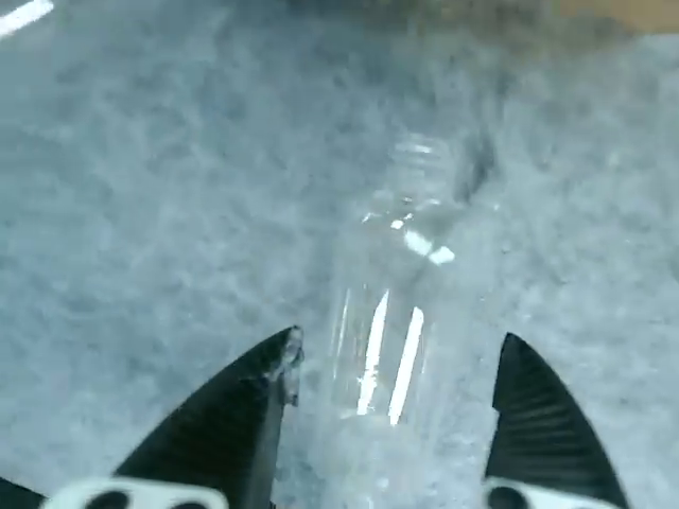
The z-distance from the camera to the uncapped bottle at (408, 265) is 16.1cm.
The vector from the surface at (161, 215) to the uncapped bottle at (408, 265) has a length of 8.3cm.
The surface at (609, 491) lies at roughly 7.8cm from the camera.
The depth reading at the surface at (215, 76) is 14.1cm.
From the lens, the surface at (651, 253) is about 15.7cm away.
